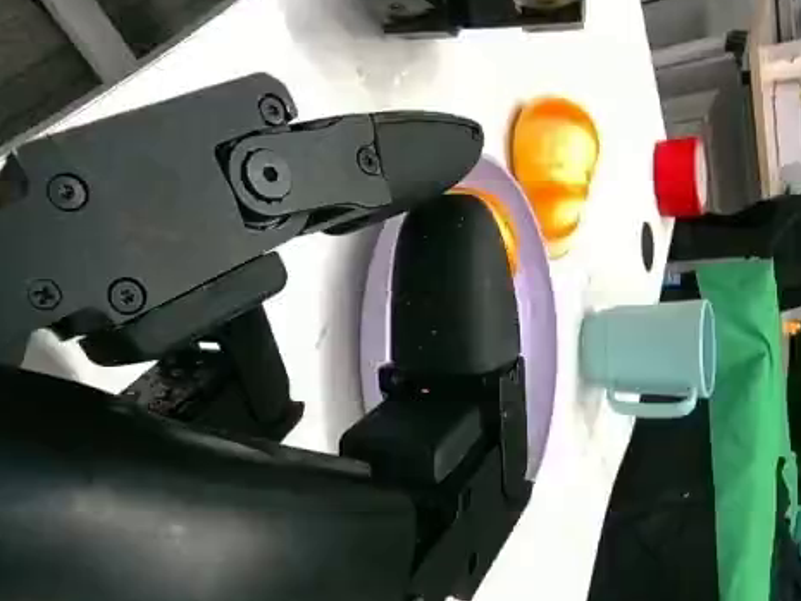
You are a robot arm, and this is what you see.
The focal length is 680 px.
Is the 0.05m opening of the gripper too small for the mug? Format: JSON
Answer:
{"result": true}
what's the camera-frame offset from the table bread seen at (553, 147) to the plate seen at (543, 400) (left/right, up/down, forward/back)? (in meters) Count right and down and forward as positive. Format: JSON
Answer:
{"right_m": -0.009, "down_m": 0.158, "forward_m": -0.015}
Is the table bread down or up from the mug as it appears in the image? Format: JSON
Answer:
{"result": "up"}
